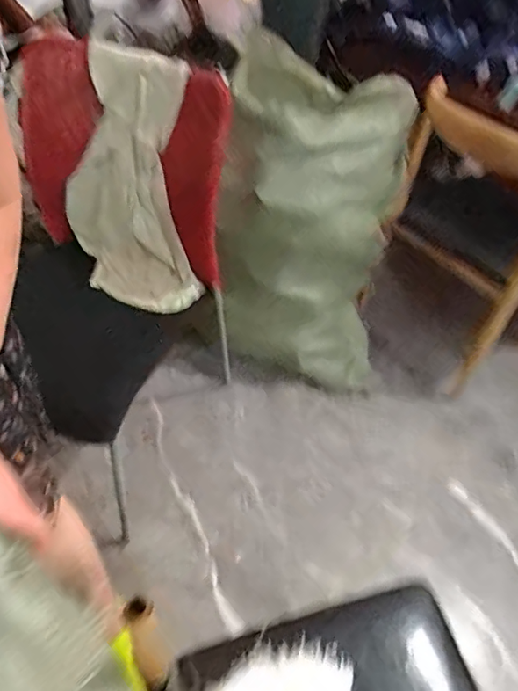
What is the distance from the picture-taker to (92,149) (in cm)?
109.5

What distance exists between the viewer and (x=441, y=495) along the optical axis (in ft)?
4.441

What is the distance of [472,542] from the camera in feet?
4.220

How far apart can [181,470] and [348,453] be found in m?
0.470

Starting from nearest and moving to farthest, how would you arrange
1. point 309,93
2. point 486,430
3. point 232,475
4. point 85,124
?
point 85,124 < point 309,93 < point 232,475 < point 486,430

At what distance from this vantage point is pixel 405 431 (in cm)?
155.0

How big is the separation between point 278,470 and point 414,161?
3.051 feet

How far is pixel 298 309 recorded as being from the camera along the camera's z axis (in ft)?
4.460

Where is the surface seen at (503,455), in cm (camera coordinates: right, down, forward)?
(72.1, 32.5, 152.1)

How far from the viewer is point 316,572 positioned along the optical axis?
1.251 metres

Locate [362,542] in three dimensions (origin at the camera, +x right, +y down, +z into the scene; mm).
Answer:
(258, 492, 1288)

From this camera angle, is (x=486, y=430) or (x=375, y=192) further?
(x=486, y=430)

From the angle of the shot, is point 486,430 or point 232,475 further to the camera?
point 486,430

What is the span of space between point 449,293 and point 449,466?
0.523m

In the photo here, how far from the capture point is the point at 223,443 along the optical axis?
4.774 ft

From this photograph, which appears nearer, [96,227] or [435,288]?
[96,227]

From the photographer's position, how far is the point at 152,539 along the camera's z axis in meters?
1.278

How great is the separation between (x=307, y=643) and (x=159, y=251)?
2.620ft

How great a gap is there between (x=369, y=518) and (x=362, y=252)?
70.2 centimetres

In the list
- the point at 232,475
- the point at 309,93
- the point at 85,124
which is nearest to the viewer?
the point at 85,124

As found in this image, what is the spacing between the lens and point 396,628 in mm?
739

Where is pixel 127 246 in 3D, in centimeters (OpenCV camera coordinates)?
(-29.3, -22.1, 115.3)

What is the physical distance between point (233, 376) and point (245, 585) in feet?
1.957
